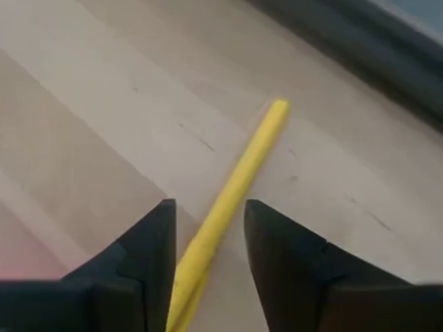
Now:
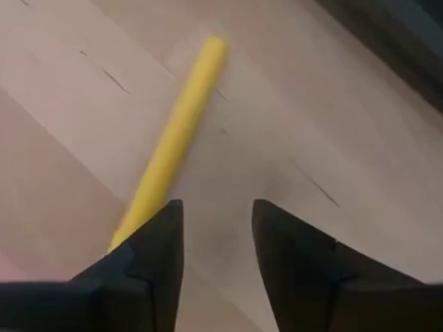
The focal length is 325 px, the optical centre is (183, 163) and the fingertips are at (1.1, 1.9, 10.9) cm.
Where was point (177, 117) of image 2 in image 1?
[244, 161]
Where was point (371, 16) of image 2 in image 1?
[398, 83]
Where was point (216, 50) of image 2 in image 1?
[279, 110]
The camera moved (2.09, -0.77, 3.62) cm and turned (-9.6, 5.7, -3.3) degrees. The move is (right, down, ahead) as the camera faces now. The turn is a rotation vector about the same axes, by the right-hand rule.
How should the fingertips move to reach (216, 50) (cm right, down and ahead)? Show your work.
Same point in image 1: (279, 110)
Lens distortion: small
Corrected for the turn = (279, 110) rotated by (9.6, -5.7, 3.3) degrees = (252, 59)
Parallax in x = 252 − 216 = 36 px
Pixels from centre = 252 − 183 = 69 px
Depth = (focal length × move right − pixels from centre × move ahead) ÷ parallax = (325 × 2.09 − 69 × 3.62) ÷ 36 = (679.25 − 249.78) ÷ 36 = 429.47 ÷ 36 = 11.9 cm
Right of the camera = (x − centre x) × depth ÷ focal length = (216 − 183) × 11.9 ÷ 325 = 1.2 cm
Down from the camera = (y − centre y) × depth ÷ focal length = (50 − 163) × 11.9 ÷ 325 = -4.1 cm
From the fingertips = (right, down, depth) − fingertips = (1.2, -4.1, 11.9) − (1.1, 1.9, 10.9) = (0.1, -6.0, 1.0) cm
Between the fingers? no
